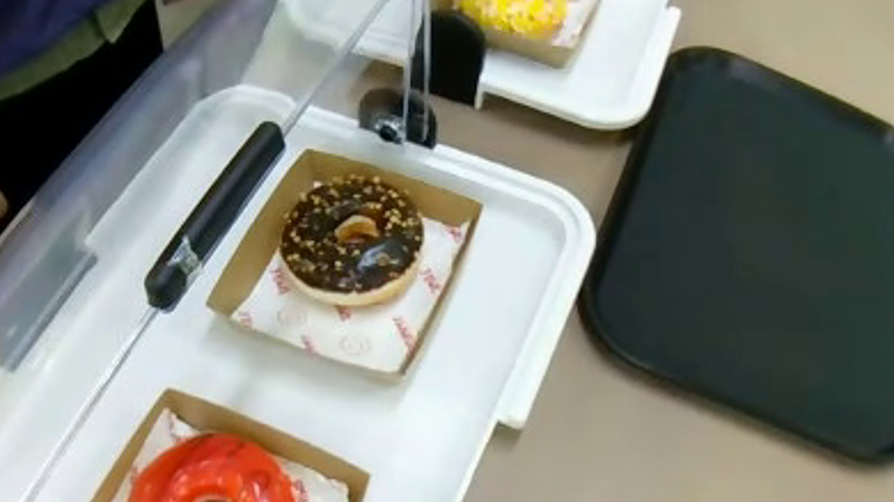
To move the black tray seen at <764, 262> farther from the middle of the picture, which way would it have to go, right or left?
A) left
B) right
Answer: B)
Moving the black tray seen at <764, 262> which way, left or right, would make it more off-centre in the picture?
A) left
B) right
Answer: B)
